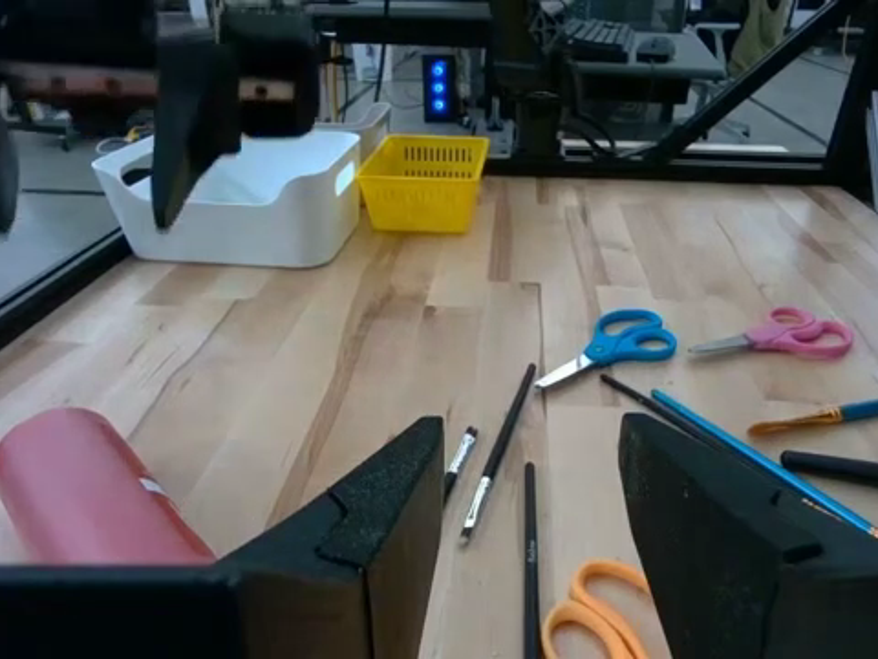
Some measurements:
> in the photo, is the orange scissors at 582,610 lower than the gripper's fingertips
Yes.
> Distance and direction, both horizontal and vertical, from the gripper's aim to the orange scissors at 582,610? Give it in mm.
The in-plane displacement between the gripper axis and the orange scissors at 582,610 amounts to 30 mm to the right and 127 mm down.
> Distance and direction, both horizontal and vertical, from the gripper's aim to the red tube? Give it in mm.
The in-plane displacement between the gripper axis and the red tube amounts to 150 mm to the left and 76 mm down.
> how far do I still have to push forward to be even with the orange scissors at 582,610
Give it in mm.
In the pointing direction, the distance still to close between the jaws and the orange scissors at 582,610 is 86 mm.
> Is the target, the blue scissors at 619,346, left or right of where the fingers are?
Aligning the TCP with the blue scissors at 619,346 requires a shift to the right.
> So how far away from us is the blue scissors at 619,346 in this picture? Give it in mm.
The blue scissors at 619,346 have a depth from the camera of 392 mm.
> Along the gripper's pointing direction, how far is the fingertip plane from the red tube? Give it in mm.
Projected onto the approach axis, the distance from the fingertips to the red tube comes to 80 mm.
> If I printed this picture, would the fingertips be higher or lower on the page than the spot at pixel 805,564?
In the picture, the fingertips appear higher than the spot at pixel 805,564.
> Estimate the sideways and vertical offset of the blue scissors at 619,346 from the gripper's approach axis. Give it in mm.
The alignment correction needed for the blue scissors at 619,346 in the gripper's frame is 80 mm to the right and 85 mm down.
